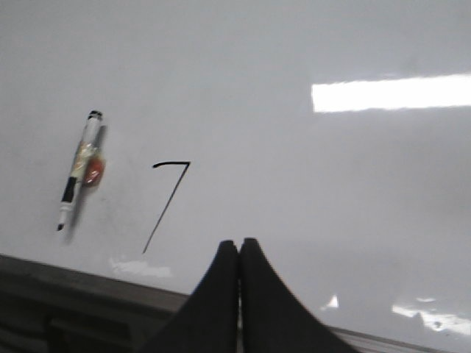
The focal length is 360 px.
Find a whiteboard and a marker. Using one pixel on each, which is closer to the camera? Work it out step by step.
Whiteboard: pixel (352, 198), depth ≈ 31.8 cm
Marker: pixel (85, 150), depth ≈ 41.2 cm
Depths: 31.8 < 41.2
Closer to the camera: whiteboard
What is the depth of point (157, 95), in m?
0.432
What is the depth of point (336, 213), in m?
0.319
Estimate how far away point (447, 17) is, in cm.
33.5
